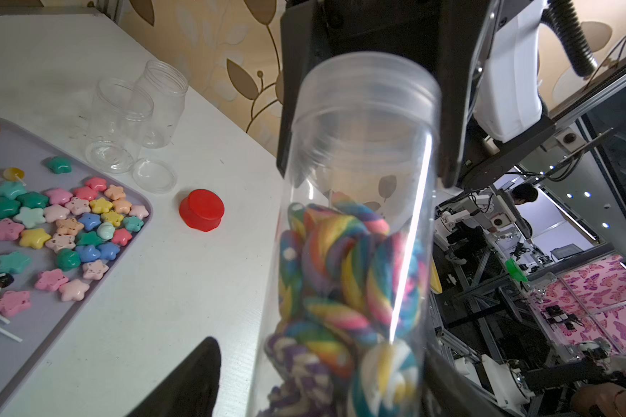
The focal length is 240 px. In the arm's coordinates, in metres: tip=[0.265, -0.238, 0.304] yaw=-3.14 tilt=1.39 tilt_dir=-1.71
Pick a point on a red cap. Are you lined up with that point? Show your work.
Red cap: pixel (201, 210)
Spot straight below the gripper: below the image
Gap right in the image ≈ -0.054 m
Gap up in the image ≈ 0.277 m
Image right, in the arm's axes = (cos(yaw), sin(yaw)) = (cos(-3.14), sin(-3.14)) = (-1.000, -0.002)
Image up, in the arm's axes = (-sin(yaw), cos(yaw)) = (0.002, -1.000)
Move = gap right × image right + gap up × image up = -0.054 × (-1.000, -0.002) + 0.277 × (0.002, -1.000) = (0.055, -0.277) m
Goal = tip + move = (0.265, -0.238) + (0.055, -0.277) = (0.320, -0.515) m
Distance to move = √(0.055² + (-0.277)²) = 0.282 m
Lined up (within 0.02 m)? 0.282 ≥ 0.02, so no
